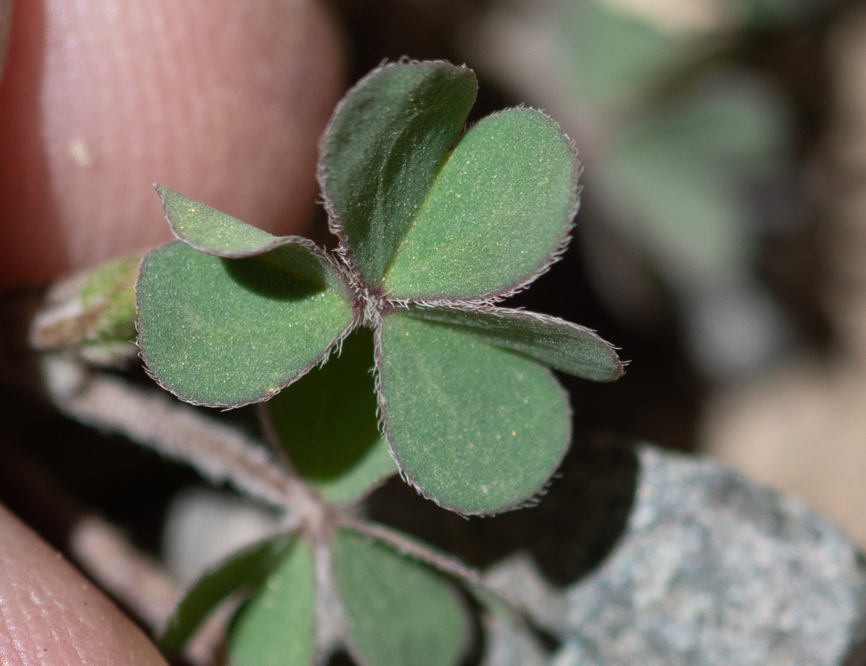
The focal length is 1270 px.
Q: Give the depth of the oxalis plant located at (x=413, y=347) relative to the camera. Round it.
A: 4 cm
